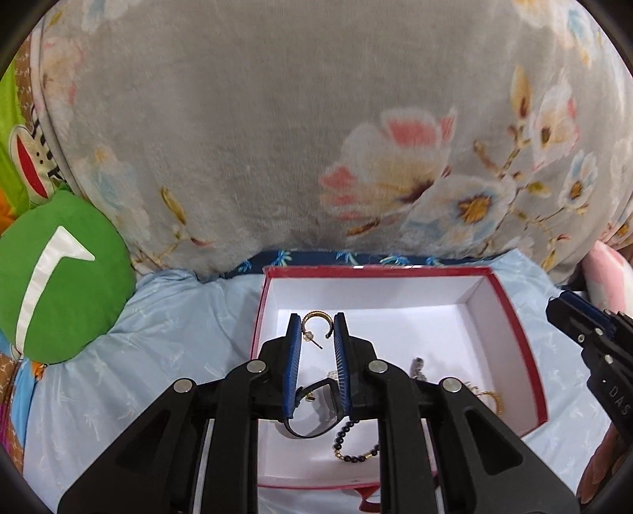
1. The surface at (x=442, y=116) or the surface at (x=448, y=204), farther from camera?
Probably the surface at (x=448, y=204).
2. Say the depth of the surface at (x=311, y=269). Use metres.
Maybe 0.298 m.
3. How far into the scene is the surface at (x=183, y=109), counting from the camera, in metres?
It's 0.213 m away.
